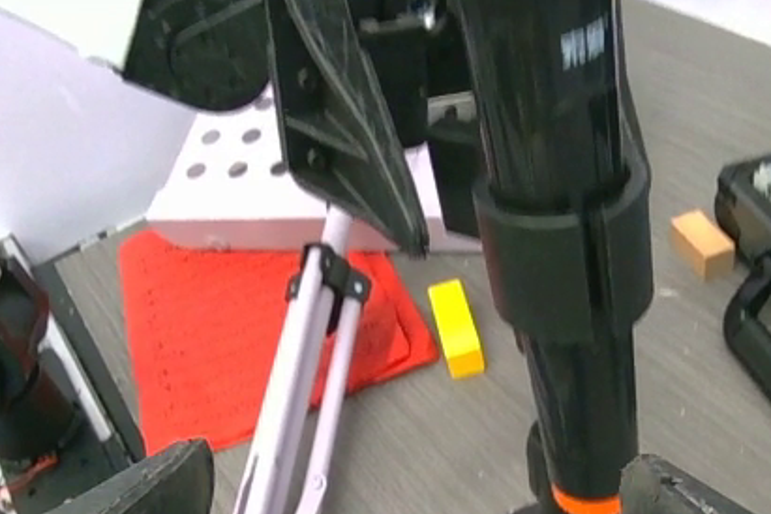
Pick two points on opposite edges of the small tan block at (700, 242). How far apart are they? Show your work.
Real span ~ 5.6 cm
Endpoints: (676, 218), (729, 271)
Span in the image = sqrt((729 - 676)**2 + (271 - 218)**2) = 75 px
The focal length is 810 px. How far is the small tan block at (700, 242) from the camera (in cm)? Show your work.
Depth = focal length * real span / span in the image = 810 * 5.6 / 75 = 60.5 cm
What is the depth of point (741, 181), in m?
0.582
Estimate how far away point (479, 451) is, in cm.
53.7
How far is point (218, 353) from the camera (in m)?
0.645
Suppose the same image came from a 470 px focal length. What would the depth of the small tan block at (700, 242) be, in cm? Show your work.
Depth = focal length * real span / span in the image = 470 * 5.6 / 75 = 35.1 cm
